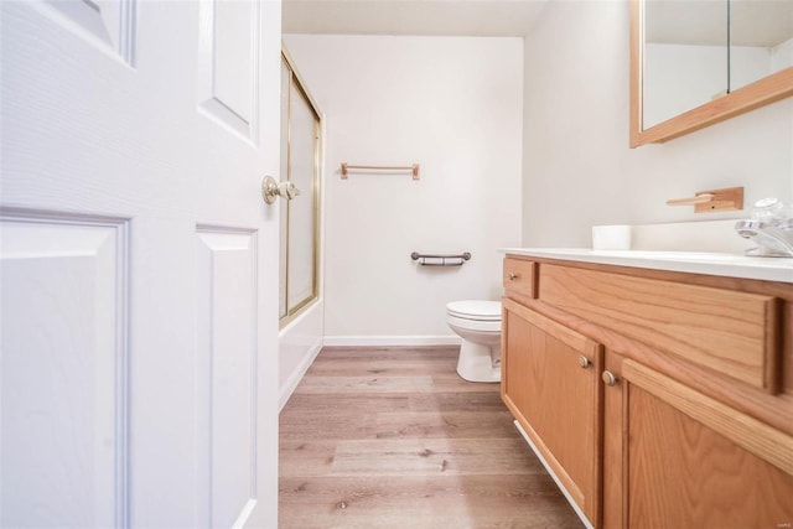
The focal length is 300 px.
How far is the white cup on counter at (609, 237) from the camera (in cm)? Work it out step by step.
Endpoints: (591, 237), (631, 237)
True span ≈ 15.2 cm
Span in the image = 631 − 591 = 40 px
Depth = focal length × true span ÷ span in the image = 300 × 15.2 ÷ 40 = 114.0 cm
